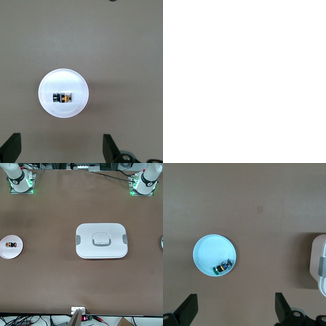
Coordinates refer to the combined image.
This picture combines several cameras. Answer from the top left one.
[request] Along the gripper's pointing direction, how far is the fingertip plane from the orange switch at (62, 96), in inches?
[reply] 13.0in
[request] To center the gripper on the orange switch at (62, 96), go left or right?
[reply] left
